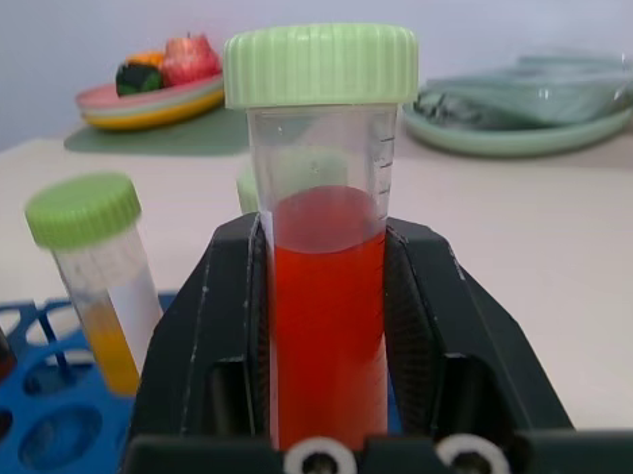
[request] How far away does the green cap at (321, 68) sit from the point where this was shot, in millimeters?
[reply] The camera is 76mm from the green cap at (321, 68).
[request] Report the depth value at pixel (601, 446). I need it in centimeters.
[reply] It's 5.9cm away.
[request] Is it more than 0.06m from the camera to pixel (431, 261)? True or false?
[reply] true
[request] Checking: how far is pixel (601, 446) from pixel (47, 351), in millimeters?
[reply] That's roughly 197mm.
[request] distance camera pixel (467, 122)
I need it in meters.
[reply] Its depth is about 0.447m.
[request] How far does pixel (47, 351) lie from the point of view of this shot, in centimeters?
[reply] Its depth is about 20.1cm.
